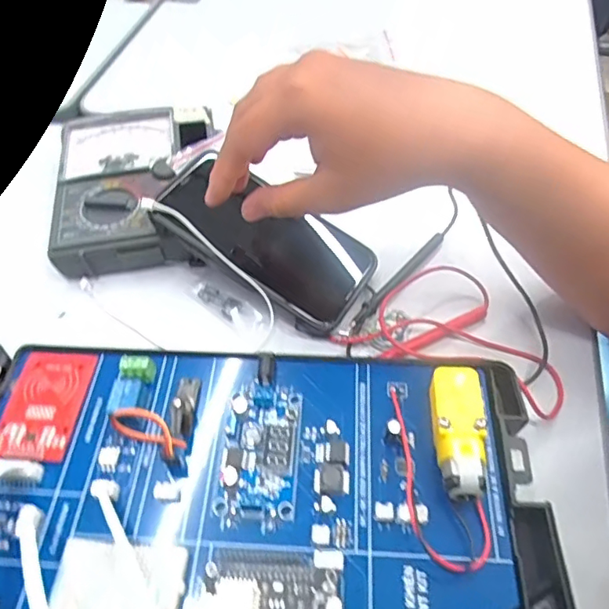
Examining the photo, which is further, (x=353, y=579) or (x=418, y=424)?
(x=418, y=424)

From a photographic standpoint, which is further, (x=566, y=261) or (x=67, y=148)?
(x=67, y=148)

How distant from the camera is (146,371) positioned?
28.8cm

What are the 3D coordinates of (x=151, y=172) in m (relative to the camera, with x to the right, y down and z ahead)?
(-0.115, -0.099, 0.397)

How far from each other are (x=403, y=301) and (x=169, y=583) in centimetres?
22.9

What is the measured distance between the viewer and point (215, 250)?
1.139 feet

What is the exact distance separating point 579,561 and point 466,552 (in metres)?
0.073

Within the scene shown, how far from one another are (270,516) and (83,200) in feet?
0.859

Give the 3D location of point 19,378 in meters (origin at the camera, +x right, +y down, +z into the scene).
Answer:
(-0.160, 0.041, 0.296)

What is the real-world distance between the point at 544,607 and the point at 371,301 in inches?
7.68

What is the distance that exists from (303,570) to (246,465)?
5.8 centimetres

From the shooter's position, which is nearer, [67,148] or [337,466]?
[337,466]

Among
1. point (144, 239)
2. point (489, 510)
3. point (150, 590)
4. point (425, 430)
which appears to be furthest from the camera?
point (144, 239)

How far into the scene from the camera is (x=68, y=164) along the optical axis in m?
0.413

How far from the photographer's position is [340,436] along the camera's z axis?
27.5 cm

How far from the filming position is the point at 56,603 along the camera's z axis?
22.7 centimetres

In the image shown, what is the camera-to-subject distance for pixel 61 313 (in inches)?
14.57

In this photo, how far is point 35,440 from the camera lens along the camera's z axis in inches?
10.78

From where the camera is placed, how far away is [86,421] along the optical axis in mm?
283

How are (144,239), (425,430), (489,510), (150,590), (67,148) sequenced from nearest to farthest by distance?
1. (150,590)
2. (489,510)
3. (425,430)
4. (144,239)
5. (67,148)

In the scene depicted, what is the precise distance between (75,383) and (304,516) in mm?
146

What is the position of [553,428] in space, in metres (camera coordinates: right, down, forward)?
(0.148, 0.073, 0.312)

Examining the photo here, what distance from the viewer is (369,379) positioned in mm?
294
